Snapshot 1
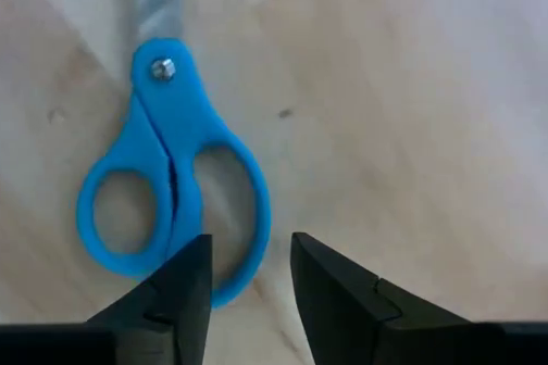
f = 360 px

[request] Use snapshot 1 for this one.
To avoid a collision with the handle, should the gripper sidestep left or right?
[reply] Right
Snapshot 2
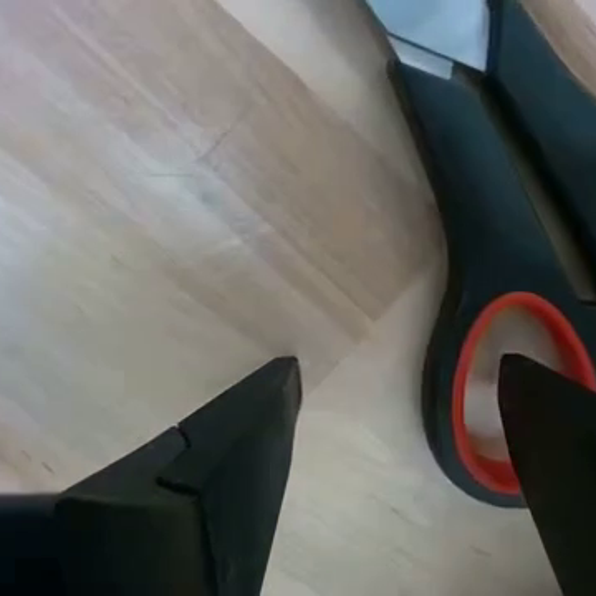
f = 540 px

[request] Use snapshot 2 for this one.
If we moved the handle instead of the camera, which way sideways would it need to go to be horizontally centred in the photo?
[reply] Left
